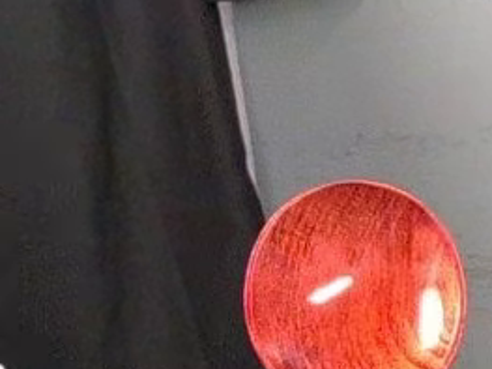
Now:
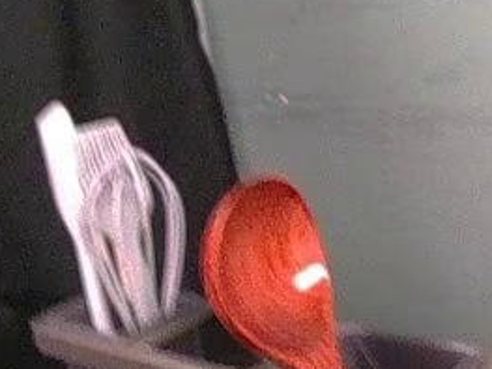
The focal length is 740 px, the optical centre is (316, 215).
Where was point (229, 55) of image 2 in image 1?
[278, 183]
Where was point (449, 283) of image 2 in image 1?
out of view
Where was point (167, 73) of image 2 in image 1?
[209, 204]
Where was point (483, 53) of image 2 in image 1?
out of view
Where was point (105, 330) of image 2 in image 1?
out of view
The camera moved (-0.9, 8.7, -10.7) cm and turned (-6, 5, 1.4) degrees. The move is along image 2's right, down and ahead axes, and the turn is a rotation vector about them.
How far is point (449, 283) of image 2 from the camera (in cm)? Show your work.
Match in image 1: out of view, so can't triangulate
Estimated depth ≈ 91.1 cm
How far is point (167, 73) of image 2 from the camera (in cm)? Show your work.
Match in image 1: (209, 204)
Lens distortion: small
Corrected for the turn = (209, 204) rotated by (6, -5, -1.4) degrees = (140, 129)
Shift in y = 129 − 73 = 56 px
Pixels from centre = 129 − 215 = -86 px
Depth = (focal length × move down − pixels from centre × move ahead) ÷ shift = (740 × 8.7 − (-86) × (-10.7)) ÷ 56 = (6438 − 920.2) ÷ 56 = 5517.8 ÷ 56 = 98.5 cm
